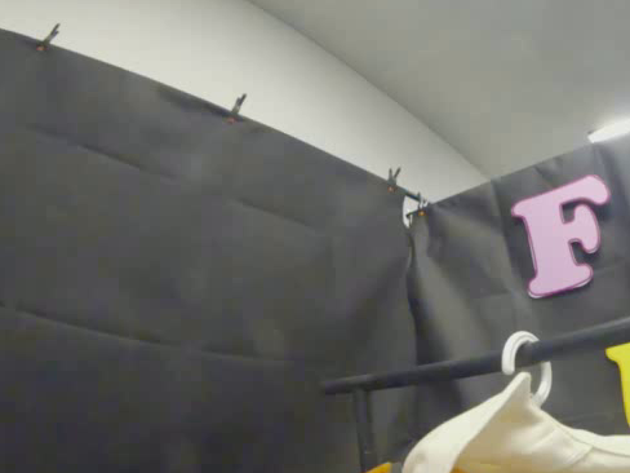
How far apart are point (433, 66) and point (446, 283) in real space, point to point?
136.1 centimetres
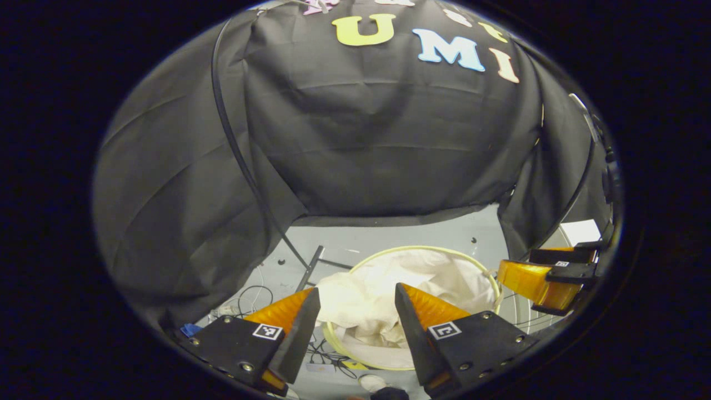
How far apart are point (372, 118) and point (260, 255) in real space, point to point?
120.9 centimetres
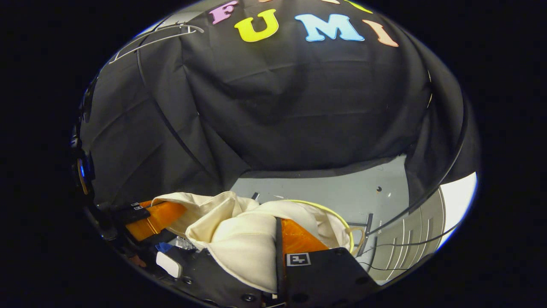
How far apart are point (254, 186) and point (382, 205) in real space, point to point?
109.1 centimetres
